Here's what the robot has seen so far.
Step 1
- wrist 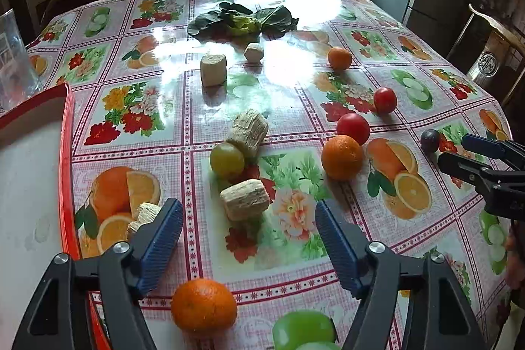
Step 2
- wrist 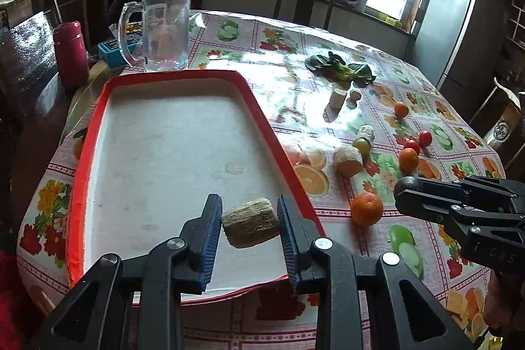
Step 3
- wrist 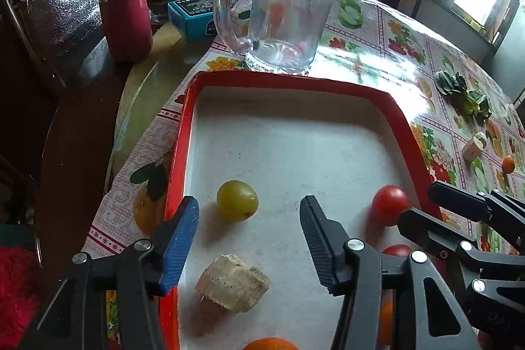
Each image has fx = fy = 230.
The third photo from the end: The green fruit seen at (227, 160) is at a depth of 16 cm.
